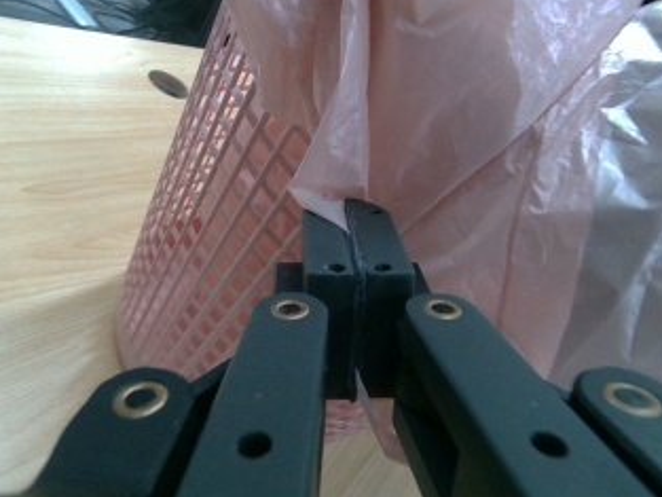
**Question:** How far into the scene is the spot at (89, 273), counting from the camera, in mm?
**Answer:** 298mm

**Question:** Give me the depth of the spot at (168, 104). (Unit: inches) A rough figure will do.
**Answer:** 19in

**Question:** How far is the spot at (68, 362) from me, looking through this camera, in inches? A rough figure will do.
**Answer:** 10in

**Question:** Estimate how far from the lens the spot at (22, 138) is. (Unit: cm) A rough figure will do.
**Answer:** 34cm

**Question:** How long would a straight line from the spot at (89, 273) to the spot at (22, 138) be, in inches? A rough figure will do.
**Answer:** 5in

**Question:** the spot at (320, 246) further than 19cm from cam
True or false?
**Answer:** False

